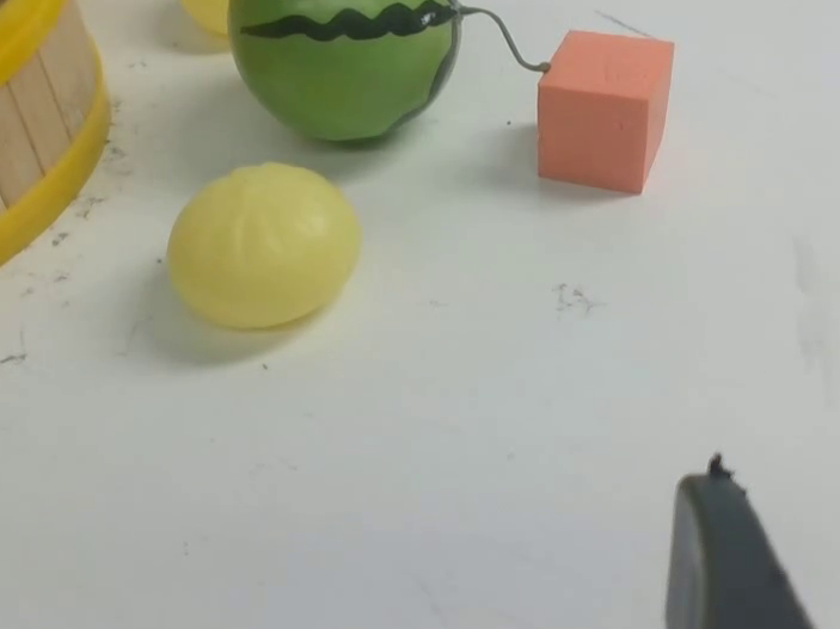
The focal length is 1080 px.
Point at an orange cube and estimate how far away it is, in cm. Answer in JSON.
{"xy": [604, 112], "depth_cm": 33.5}
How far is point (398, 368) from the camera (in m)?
0.303
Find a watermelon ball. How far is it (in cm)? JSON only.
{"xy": [345, 23], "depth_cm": 33.2}
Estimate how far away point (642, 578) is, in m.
0.251
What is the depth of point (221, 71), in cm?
42.2
